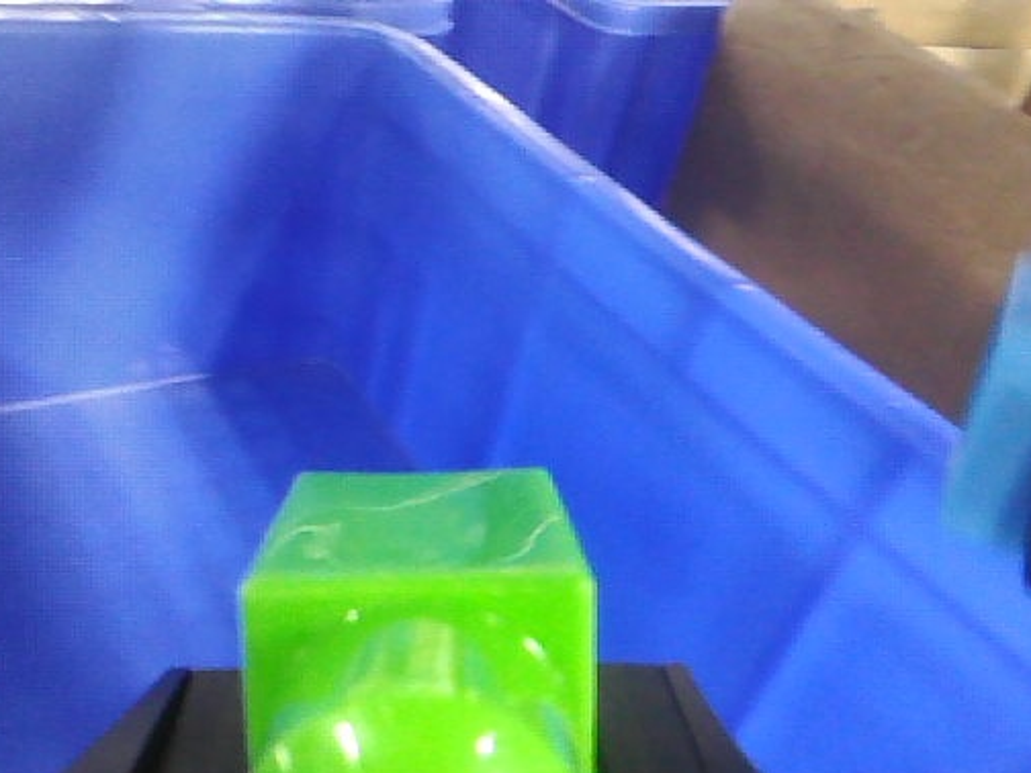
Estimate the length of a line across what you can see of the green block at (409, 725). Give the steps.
True span ≈ 3.0 cm
Endpoints: (248, 725), (592, 725)
Apparent span = 592 − 248 = 344 px
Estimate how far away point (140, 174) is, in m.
0.396
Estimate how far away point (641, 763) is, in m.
0.089
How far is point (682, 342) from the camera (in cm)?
29.2
